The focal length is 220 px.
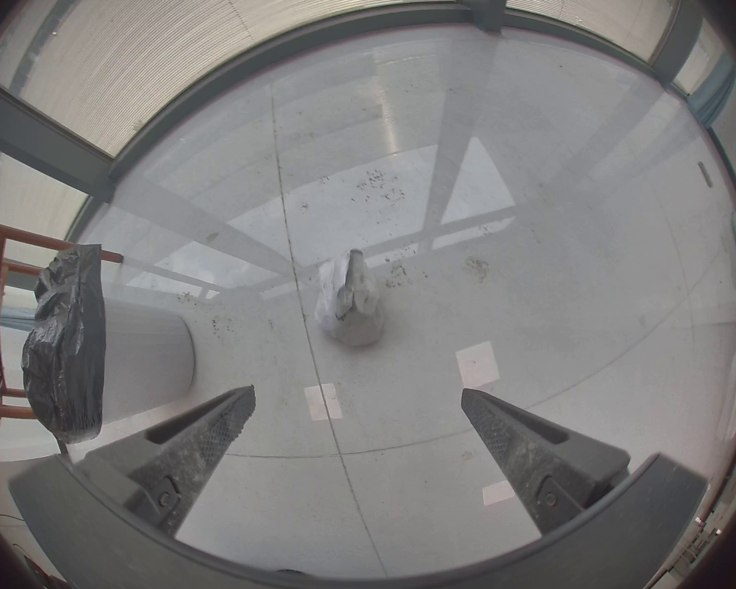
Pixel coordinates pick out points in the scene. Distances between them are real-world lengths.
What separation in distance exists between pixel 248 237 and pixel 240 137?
0.266 m

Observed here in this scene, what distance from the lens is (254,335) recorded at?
31.8cm

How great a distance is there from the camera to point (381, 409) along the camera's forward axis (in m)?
0.280

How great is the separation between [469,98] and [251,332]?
1.927ft

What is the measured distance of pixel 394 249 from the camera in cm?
30.3

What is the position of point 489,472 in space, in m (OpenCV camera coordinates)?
(0.179, 0.262, 0.243)

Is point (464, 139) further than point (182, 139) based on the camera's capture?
No

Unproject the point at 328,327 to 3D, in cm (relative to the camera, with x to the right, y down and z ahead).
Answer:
(-4.8, 4.0, 26.3)

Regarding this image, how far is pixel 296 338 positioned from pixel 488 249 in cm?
30.5

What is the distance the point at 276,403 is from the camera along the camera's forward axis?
11.82 inches

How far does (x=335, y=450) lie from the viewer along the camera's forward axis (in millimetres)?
279

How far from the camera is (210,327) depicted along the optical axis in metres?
0.331

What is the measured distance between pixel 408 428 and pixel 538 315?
0.792ft

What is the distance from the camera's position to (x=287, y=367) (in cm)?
30.5

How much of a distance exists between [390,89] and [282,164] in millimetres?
267

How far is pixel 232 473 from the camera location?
0.959ft

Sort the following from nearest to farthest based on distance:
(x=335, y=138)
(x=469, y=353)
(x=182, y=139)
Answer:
1. (x=469, y=353)
2. (x=335, y=138)
3. (x=182, y=139)

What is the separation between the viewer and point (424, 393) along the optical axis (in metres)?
0.276

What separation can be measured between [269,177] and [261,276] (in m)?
0.187

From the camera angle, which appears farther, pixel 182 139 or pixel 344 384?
pixel 182 139

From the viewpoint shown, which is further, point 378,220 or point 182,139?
point 182,139

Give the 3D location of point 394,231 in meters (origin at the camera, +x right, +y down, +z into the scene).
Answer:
(0.038, -0.090, 0.305)

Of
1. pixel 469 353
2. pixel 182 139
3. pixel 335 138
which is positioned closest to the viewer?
pixel 469 353
